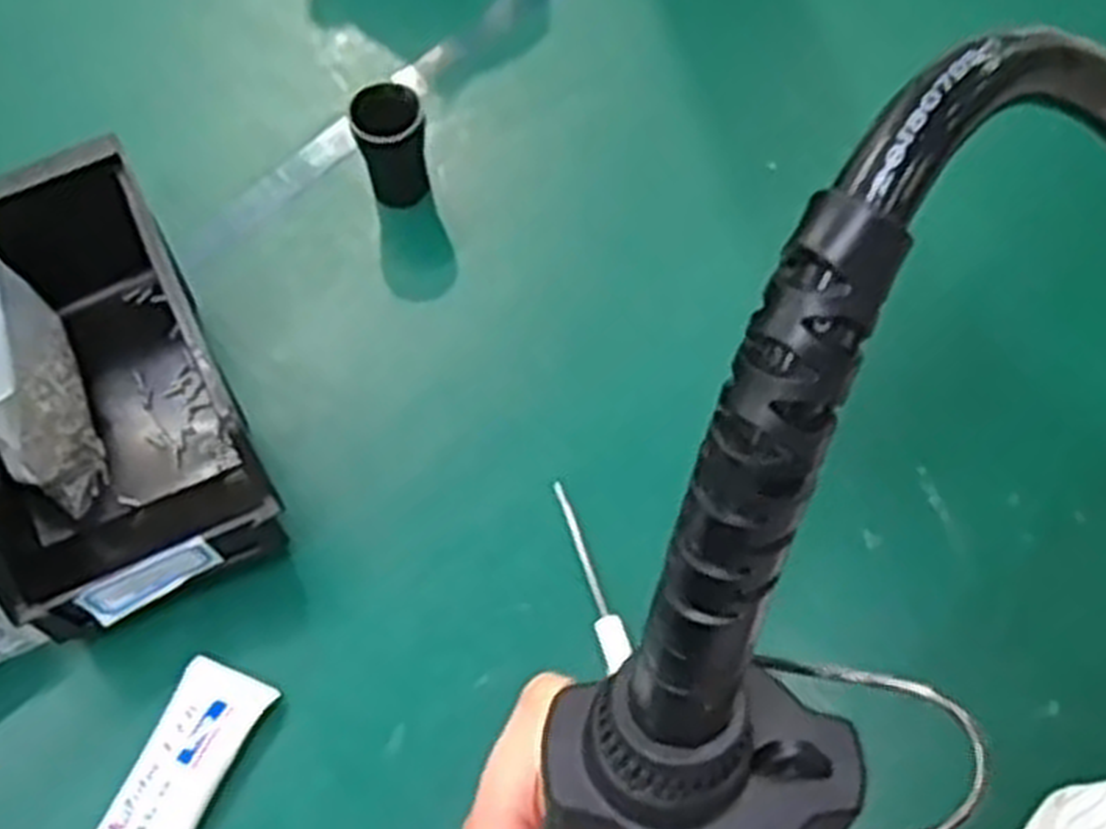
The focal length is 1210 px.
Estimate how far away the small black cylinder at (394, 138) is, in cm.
53.7
